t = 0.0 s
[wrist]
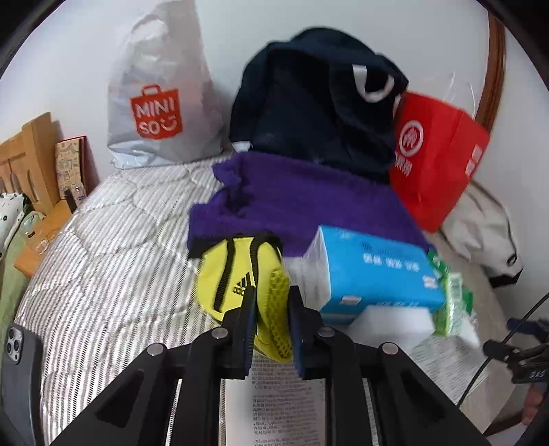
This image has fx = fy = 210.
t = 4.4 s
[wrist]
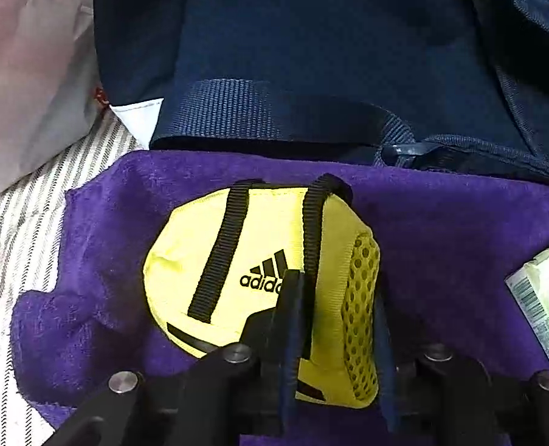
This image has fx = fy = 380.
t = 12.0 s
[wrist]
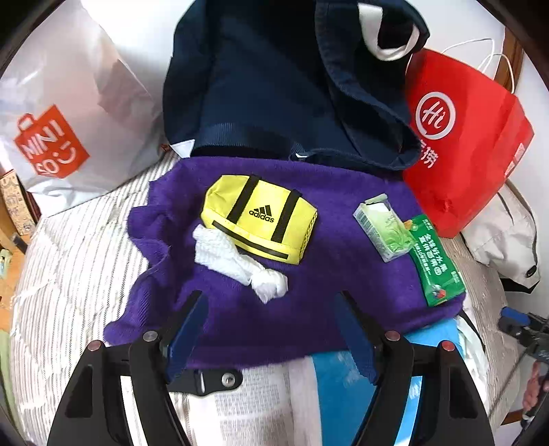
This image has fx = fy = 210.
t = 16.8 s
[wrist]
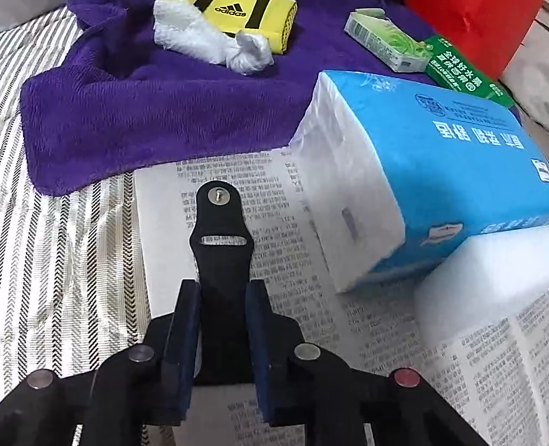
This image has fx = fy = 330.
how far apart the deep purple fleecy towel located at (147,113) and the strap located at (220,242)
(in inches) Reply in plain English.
Looks like 2.6 inches.

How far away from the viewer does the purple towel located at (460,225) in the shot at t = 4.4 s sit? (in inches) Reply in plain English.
About 7.8 inches from the camera.

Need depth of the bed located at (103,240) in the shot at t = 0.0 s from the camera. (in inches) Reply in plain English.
It's about 8.2 inches away.

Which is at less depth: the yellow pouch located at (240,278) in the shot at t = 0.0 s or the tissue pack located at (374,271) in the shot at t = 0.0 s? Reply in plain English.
The yellow pouch sits closer.

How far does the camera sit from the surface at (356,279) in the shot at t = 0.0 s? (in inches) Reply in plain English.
6.5 inches from the camera.

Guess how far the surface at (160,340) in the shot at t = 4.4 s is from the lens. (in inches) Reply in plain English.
6.2 inches or so.

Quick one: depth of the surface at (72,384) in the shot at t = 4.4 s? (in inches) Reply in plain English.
Somewhere near 4.3 inches.

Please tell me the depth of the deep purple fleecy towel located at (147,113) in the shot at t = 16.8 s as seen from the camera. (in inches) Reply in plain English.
It's 5.3 inches away.

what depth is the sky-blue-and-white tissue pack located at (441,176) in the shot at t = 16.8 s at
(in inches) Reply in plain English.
I'd say 4.3 inches.

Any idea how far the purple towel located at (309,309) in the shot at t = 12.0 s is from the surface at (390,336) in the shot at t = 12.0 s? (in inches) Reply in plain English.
approx 4.3 inches

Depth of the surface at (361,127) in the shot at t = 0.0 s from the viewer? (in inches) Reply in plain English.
Its depth is about 13.2 inches.

